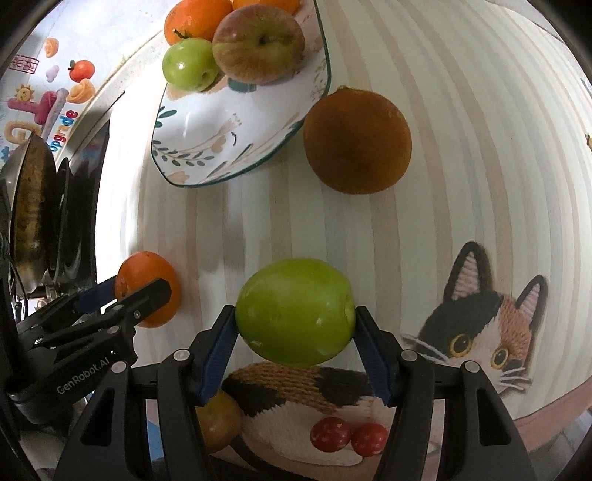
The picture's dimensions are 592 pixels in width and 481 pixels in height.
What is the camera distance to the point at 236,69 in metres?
0.107

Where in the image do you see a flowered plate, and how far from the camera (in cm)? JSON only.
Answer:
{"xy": [207, 122], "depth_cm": 15.9}

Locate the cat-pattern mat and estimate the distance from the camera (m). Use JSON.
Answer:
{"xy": [481, 333], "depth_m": 0.101}

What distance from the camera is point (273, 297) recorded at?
0.089 meters

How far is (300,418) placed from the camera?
14.0cm

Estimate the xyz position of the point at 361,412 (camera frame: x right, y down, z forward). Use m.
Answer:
(0.047, 0.113, 0.125)

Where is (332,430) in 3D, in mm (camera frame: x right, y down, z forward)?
(26, 119, 116)

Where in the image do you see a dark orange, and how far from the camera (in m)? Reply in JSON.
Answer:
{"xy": [357, 143], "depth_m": 0.085}

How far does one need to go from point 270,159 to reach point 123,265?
135 millimetres

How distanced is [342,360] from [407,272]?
6.9 cm

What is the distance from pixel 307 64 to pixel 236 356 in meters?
0.224

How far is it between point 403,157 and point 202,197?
0.146 meters

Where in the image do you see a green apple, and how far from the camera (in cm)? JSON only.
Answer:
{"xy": [292, 296], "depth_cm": 8.7}

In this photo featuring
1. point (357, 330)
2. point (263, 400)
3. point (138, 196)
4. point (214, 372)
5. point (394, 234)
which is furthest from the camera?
point (138, 196)

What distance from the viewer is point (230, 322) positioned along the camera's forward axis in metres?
0.100

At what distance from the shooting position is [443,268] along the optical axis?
0.368ft

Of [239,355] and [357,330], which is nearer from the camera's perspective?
[357,330]

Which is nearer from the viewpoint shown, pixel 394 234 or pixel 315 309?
pixel 315 309

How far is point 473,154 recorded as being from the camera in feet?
0.334

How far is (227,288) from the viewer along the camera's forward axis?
0.160 m

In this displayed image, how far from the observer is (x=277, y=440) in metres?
0.147

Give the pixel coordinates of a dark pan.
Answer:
[33,207]
